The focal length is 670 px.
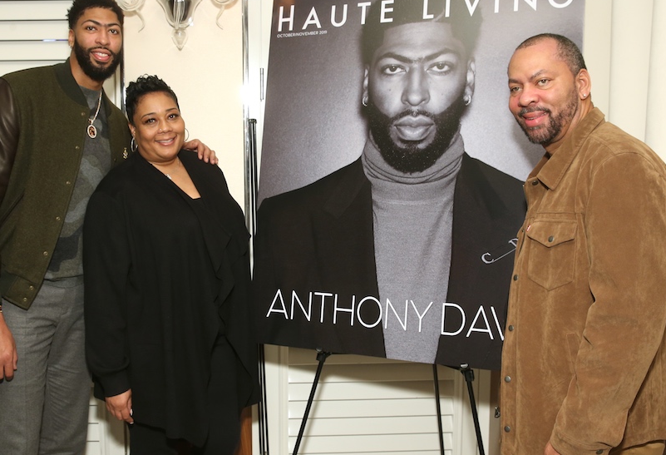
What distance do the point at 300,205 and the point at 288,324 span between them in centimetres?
37

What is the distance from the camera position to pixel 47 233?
1.95 meters

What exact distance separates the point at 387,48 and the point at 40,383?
1457mm

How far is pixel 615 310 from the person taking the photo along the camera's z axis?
132 centimetres

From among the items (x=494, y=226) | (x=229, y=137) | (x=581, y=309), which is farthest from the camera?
(x=229, y=137)

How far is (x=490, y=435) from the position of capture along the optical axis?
2.71 meters

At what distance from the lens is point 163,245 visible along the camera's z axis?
1991 mm

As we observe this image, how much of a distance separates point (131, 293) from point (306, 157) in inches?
26.7

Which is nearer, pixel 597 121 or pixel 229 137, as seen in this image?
pixel 597 121

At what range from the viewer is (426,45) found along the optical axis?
1.90 m

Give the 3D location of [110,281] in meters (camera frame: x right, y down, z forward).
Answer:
(-0.66, 0.16, 1.96)

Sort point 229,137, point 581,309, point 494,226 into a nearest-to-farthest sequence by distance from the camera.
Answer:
1. point 581,309
2. point 494,226
3. point 229,137

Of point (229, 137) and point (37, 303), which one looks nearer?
point (37, 303)

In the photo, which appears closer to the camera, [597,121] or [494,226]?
[597,121]

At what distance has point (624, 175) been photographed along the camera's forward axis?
133 cm

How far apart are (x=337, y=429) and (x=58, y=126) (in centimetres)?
159

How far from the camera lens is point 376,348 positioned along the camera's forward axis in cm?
196

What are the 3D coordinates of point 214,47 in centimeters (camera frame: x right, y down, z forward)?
(-45, -68, 249)

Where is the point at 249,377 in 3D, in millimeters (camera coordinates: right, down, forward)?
(-280, 498, 2204)

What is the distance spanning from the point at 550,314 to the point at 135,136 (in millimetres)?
1353

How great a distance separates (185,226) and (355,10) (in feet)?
2.73

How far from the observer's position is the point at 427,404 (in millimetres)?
2717

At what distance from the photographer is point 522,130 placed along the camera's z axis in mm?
1754
